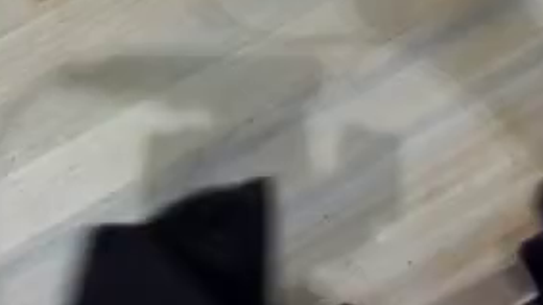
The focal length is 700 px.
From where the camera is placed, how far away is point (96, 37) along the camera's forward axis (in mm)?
473

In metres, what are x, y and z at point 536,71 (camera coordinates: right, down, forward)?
(0.195, -0.059, 0.522)

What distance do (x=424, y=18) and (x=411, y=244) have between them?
0.540ft

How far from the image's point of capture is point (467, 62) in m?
0.513

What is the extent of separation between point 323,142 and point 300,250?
0.079 m

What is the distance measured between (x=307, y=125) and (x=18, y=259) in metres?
0.221

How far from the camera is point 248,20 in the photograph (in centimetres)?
48.8

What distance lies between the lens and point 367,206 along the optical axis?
20.03 inches

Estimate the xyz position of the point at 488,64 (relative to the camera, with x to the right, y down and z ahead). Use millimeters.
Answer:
(158, -65, 516)

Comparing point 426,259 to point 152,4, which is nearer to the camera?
point 152,4

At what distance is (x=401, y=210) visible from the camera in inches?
20.18

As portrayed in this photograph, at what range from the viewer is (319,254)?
50.5 centimetres

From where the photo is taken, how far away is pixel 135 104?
47.9cm

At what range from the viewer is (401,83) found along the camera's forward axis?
1.663 ft

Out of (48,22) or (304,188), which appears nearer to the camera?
(48,22)

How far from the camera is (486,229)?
0.523 m

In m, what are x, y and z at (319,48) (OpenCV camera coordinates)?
(0.034, -0.074, 0.496)

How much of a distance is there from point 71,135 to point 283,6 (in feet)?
0.563

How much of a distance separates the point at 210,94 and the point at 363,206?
0.449ft

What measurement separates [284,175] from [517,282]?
194 millimetres

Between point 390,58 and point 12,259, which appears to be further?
point 390,58
